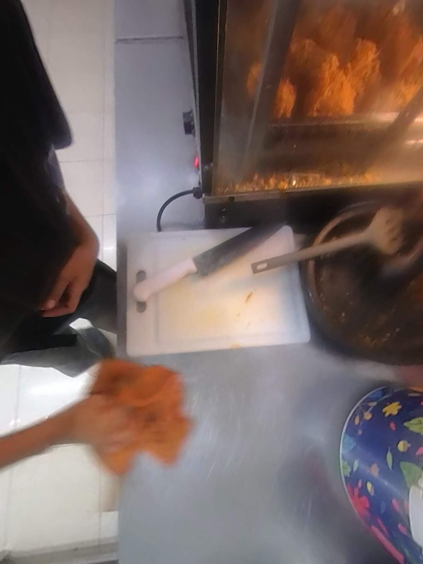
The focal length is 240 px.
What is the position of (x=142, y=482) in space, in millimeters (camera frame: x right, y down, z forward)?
(-115, 333, 406)

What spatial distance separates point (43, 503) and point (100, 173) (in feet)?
5.394

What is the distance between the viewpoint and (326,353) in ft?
1.616

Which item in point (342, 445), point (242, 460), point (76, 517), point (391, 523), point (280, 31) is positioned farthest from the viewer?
point (76, 517)

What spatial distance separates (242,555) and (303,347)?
36.2 cm

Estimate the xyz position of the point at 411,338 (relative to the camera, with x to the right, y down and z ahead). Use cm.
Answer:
(34.7, 9.7, 42.6)

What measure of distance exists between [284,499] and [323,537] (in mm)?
96

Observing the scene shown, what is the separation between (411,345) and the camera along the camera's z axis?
413 mm

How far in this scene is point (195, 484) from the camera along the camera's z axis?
42.3 cm

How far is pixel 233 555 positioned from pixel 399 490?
1.007 feet

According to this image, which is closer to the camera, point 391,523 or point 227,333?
point 391,523

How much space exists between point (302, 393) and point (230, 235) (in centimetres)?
35.2

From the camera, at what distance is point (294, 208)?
1.585 ft

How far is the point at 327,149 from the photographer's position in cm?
37.7

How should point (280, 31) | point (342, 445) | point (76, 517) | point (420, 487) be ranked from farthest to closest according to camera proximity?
point (76, 517), point (342, 445), point (420, 487), point (280, 31)

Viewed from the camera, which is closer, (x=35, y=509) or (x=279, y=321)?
(x=279, y=321)

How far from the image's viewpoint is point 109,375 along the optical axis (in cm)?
43.0

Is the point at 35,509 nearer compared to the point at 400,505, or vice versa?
the point at 400,505

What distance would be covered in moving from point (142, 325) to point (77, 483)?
1.045m

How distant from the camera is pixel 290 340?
1.543 feet

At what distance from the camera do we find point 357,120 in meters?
0.337

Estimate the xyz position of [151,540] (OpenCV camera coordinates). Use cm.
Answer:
(-9.7, 41.2, 39.1)

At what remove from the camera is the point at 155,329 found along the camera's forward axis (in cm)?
47.0
